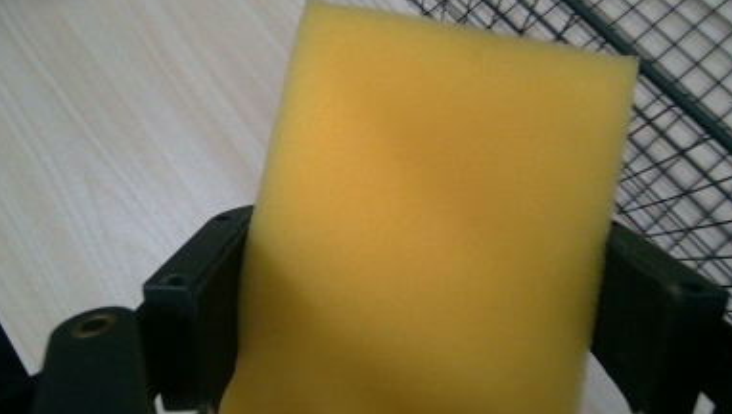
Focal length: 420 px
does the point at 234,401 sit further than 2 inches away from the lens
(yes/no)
Yes.
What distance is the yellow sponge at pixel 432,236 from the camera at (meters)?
0.078 meters.
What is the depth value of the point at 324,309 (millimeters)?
80 millimeters.
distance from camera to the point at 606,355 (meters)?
0.080 meters.
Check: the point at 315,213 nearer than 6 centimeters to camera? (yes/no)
No.
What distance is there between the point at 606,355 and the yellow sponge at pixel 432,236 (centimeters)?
4.1 centimeters.
